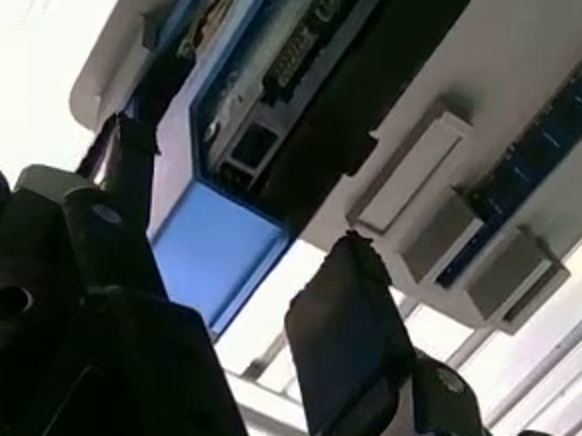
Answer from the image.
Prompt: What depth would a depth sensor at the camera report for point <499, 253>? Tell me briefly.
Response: The camera sees point <499, 253> at a depth of 34.3 centimeters.

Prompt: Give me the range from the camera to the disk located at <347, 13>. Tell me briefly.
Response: Measured from the camera, the disk located at <347, 13> is 13.9 centimeters away.

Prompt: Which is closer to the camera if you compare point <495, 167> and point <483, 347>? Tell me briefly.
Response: Of point <483, 347> and point <495, 167>, the one nearer the lens is point <495, 167>.

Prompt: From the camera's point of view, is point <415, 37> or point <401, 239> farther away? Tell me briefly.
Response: When point <401, 239> and point <415, 37> are compared by camera distance, the farther is point <401, 239>.

